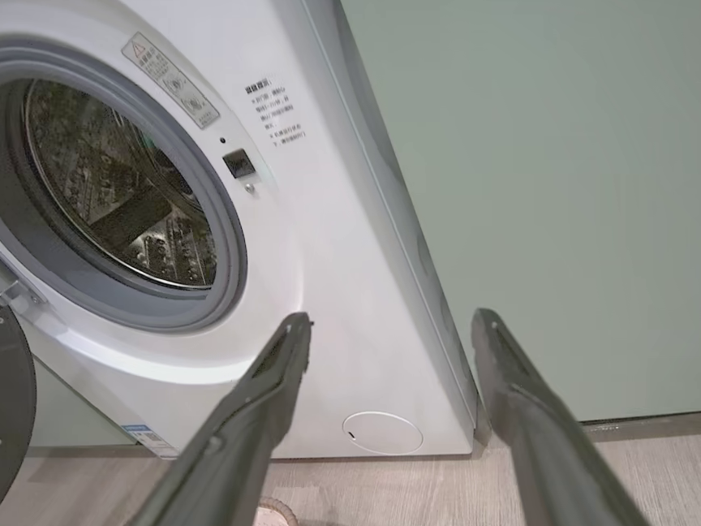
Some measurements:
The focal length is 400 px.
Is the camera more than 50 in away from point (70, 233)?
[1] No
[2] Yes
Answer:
1
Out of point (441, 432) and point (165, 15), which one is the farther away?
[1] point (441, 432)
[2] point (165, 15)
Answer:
1
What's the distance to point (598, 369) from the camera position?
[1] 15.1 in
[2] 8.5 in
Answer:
1
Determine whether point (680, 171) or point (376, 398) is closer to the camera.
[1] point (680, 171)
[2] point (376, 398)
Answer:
1
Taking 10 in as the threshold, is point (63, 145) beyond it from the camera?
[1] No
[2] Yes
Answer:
2
